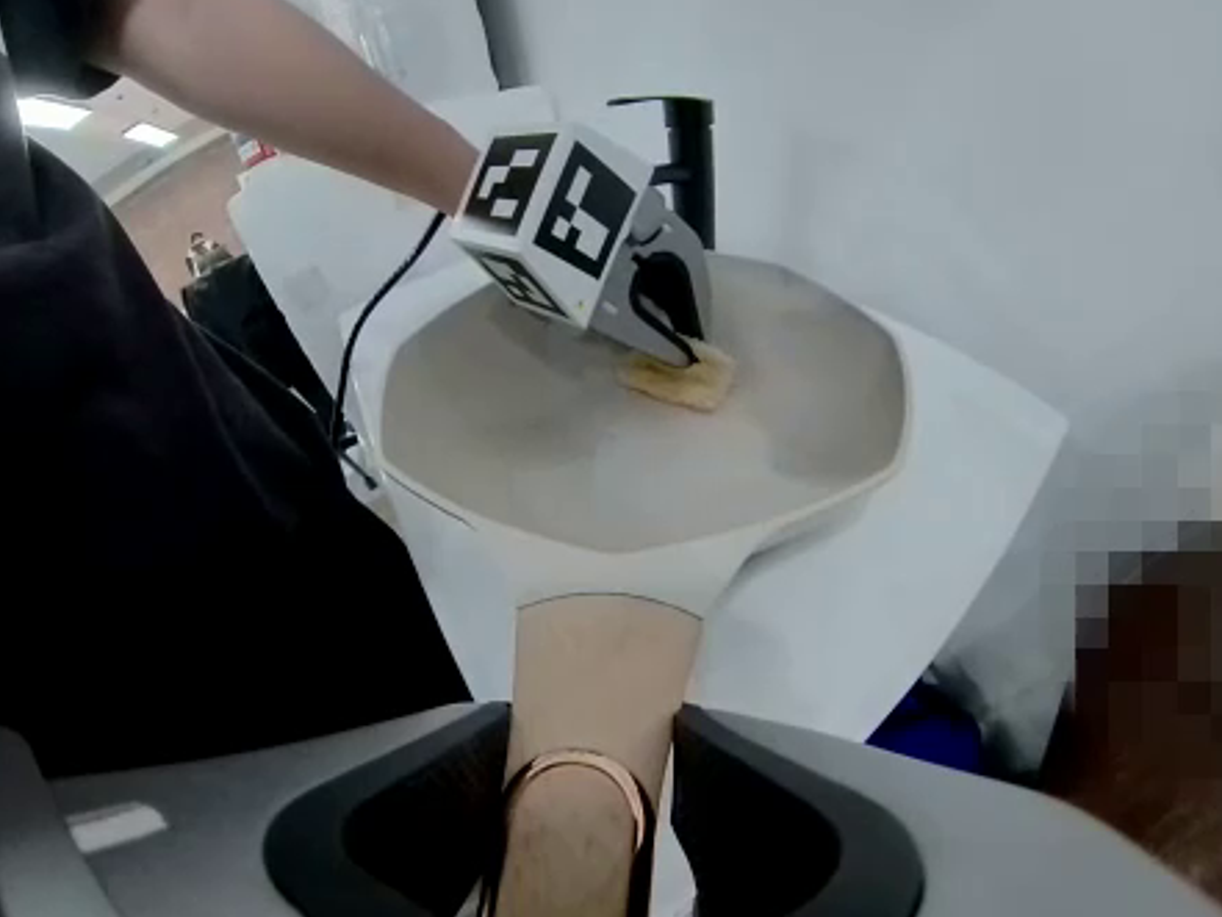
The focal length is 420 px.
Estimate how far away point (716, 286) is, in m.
0.295
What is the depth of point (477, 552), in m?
0.219
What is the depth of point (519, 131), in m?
0.161
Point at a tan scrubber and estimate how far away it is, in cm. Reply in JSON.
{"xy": [702, 386], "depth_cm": 30.5}
